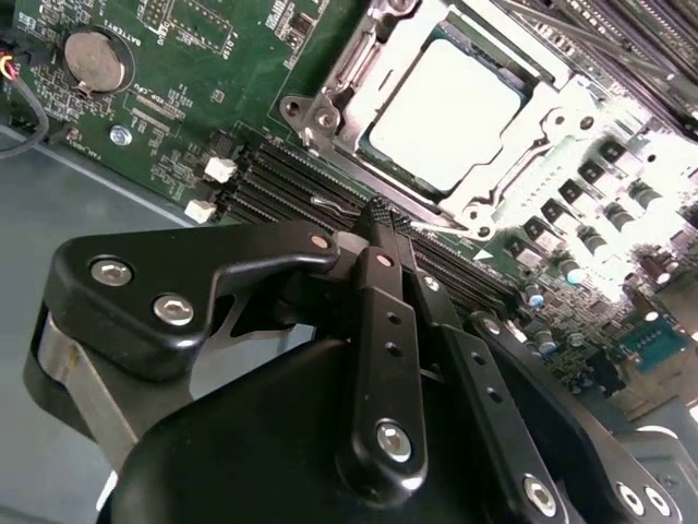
Q1. Now find how far the metal-framed socket at pixel column 328, row 82 is from the cpu at pixel column 442, row 115.
A1. 4.1 centimeters.

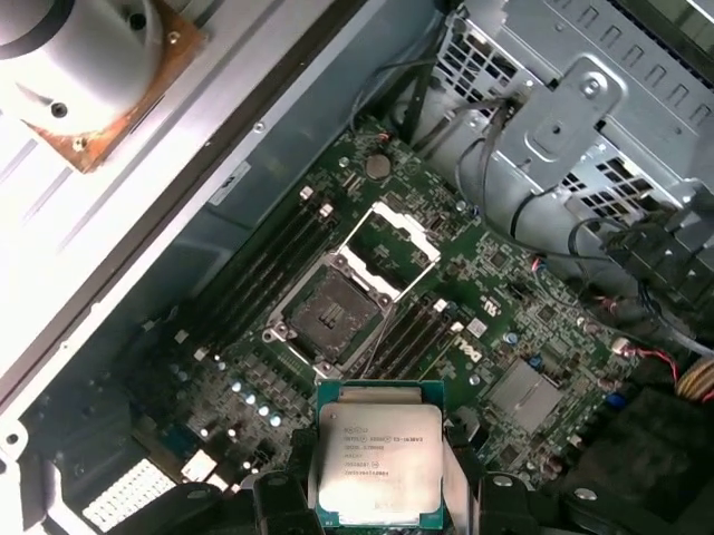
Q2. Now find how far the cpu at pixel column 378, row 463 is from point column 502, row 20.
A2. 27.3 centimeters.

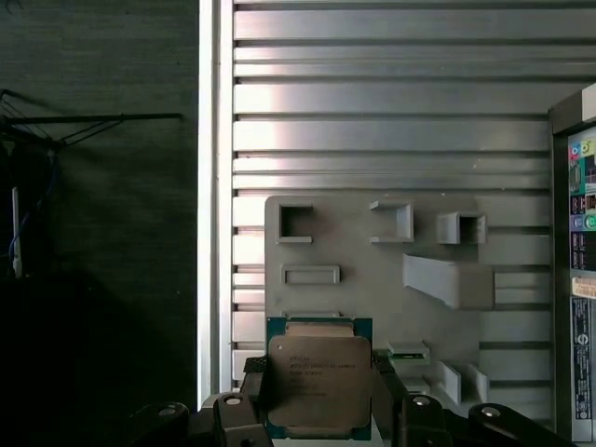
Q3. Now find how far the cpu at pixel column 318, row 377 is from point column 390, row 331.
A3. 24.3 centimeters.

